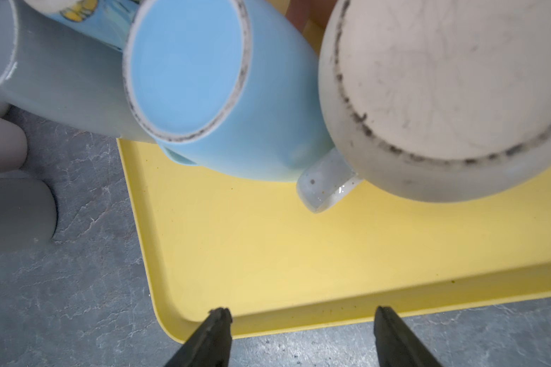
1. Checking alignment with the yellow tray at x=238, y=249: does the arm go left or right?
left
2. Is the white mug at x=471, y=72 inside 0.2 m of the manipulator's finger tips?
Yes
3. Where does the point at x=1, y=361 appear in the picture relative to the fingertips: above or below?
Below
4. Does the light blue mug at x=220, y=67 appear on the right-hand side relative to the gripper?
No
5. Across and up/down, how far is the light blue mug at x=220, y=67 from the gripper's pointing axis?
0.025 m to the left / 0.085 m up
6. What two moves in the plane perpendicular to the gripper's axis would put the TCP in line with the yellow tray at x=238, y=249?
0.051 m to the left / 0.046 m down
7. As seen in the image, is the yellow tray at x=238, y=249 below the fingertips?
No
